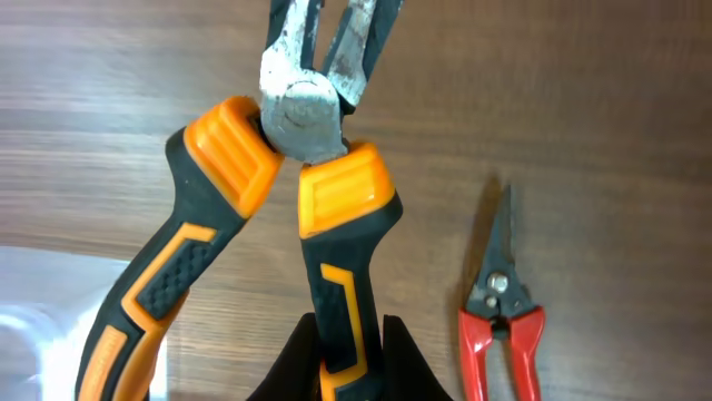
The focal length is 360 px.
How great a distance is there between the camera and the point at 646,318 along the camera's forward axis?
0.740 feet

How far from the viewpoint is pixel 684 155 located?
210 millimetres

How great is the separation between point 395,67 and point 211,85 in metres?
0.114

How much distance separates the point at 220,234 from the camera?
74mm

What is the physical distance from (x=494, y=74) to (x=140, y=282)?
0.208 metres

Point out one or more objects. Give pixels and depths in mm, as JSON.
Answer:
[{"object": "orange pliers", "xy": [292, 123], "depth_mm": 73}]

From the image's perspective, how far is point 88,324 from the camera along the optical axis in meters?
0.257

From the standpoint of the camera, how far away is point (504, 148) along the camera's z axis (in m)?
0.217

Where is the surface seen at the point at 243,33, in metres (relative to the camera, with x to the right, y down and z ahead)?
(-0.067, -0.101, 0.219)

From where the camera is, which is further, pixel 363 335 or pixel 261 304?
pixel 261 304

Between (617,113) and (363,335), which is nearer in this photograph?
(363,335)

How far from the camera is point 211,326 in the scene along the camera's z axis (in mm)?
250

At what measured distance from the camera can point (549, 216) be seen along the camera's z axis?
0.221m

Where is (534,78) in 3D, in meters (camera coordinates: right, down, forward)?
(0.106, -0.071, 0.210)

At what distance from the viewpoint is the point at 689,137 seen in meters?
0.208

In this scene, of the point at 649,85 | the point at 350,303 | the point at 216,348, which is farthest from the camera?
the point at 216,348

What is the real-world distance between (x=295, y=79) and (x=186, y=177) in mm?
29

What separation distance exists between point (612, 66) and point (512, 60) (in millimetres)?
57
